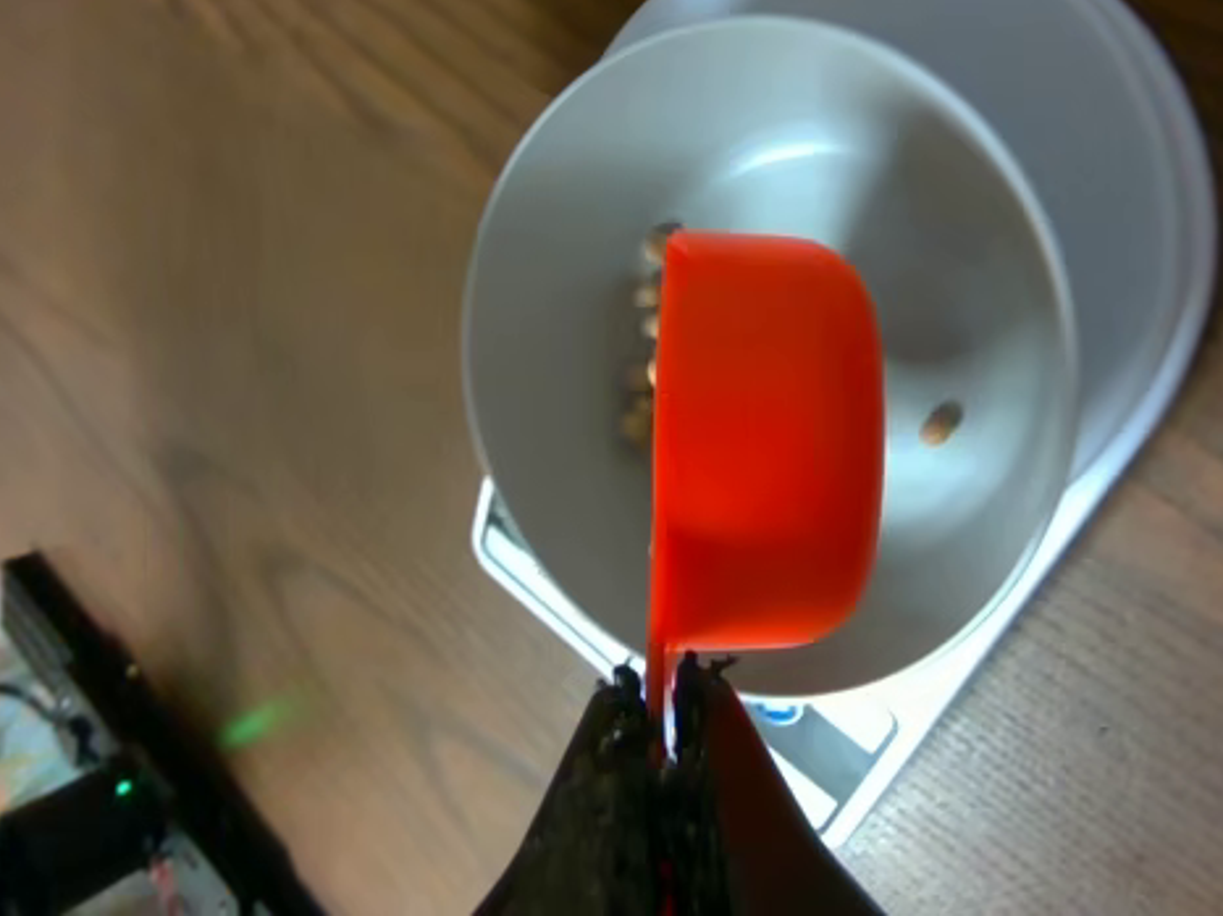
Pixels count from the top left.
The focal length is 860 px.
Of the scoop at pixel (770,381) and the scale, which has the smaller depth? the scoop
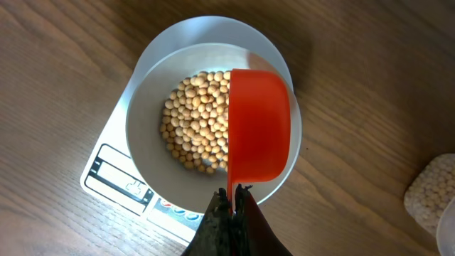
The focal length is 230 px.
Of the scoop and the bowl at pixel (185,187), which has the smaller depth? the scoop
